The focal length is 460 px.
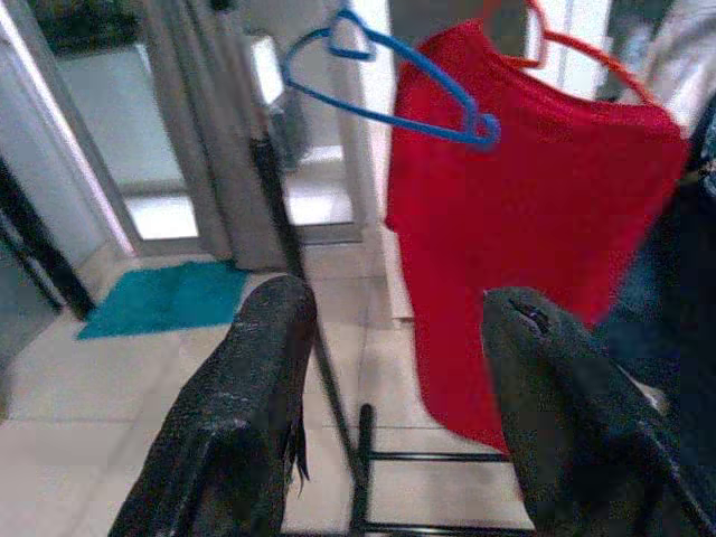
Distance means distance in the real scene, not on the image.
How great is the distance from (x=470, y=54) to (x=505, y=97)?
2.08 inches

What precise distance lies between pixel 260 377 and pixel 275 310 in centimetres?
1.8

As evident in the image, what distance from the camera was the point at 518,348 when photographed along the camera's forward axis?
0.081m

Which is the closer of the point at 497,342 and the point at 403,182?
the point at 497,342

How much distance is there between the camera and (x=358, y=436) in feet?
3.089

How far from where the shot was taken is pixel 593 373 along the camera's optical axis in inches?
2.62

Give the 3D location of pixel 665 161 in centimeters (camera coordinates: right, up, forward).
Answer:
(22.8, 7.9, 33.8)

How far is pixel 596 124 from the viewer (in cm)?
35.5

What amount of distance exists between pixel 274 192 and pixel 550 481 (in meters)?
0.457

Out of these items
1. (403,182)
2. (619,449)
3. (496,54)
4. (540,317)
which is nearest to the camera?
(619,449)

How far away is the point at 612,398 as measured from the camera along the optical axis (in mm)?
62

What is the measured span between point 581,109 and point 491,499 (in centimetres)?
72.6

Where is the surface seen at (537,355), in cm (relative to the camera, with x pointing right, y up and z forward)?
(2.9, -1.5, 7.5)

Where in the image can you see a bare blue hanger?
(380, 83)

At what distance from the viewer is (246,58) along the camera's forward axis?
1.380 feet

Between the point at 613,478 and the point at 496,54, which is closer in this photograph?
the point at 613,478

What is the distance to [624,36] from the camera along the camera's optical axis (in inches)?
32.18

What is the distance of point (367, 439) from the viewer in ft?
3.070
